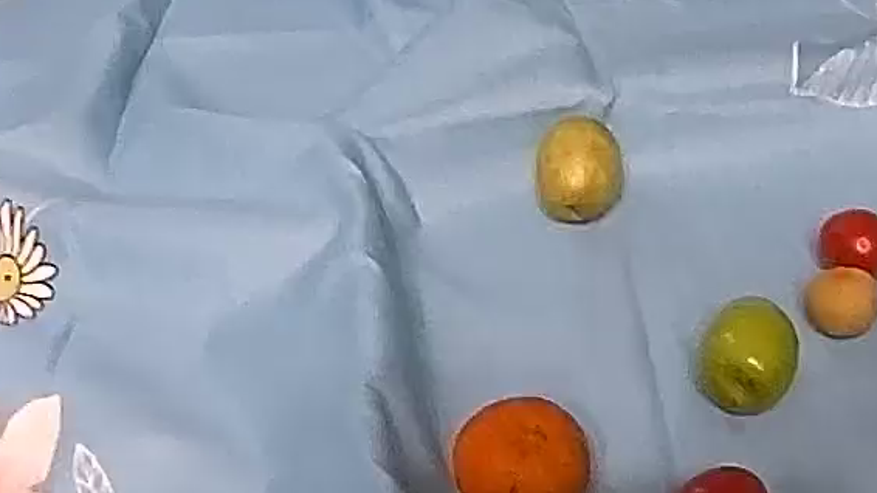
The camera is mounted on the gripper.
A lid slides in horizontally and hides the yellow-green fruit at (578, 174) only after hiding the green fruit at (750, 349). From which side of the image does it enter: left or right? Right
If the yellow-green fruit at (578, 174)'s image x-coordinate (increasing rightward) were mistakenly reported using the green fruit at (750, 349)'s, would the value be too small or too large? Too large
Pushed sideways the short way to the frame's border, which border does the cloth at (182, 251) hit, left or right? Left
